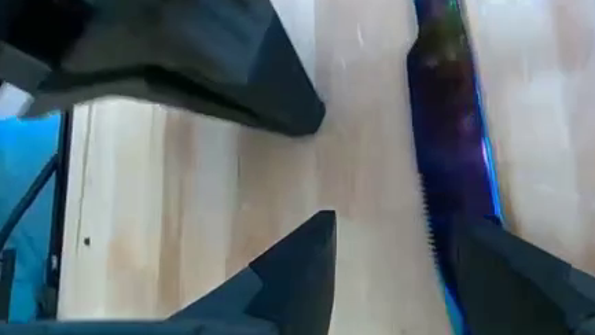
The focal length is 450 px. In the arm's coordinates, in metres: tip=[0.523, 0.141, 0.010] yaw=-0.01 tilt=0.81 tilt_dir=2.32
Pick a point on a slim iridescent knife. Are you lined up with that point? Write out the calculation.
Slim iridescent knife: at (454, 147)
Going straight down, the gripper lands at: (423, 230)
Error right in the picture ≈ 0.011 m
Error up in the picture ≈ 0.021 m
Picture right, in the arm's axes = (cos(yaw), sin(yaw)) = (cos(-0.01), sin(-0.01)) = (1.000, -0.010)
Picture up, in the arm's axes = (-sin(yaw), cos(yaw)) = (0.010, 1.000)
Move = error right * picture right + error up * picture up = 0.011 * (1.000, -0.010) + 0.021 * (0.010, 1.000) = (0.011, 0.021) m
New position = tip + move = (0.523, 0.141) + (0.011, 0.021) = (0.534, 0.162) m
Distance to move = sqrt(0.011^2 + 0.021^2) = 0.024 m
Lined up (within 0.02 m)? 0.024 >= 0.02, so no
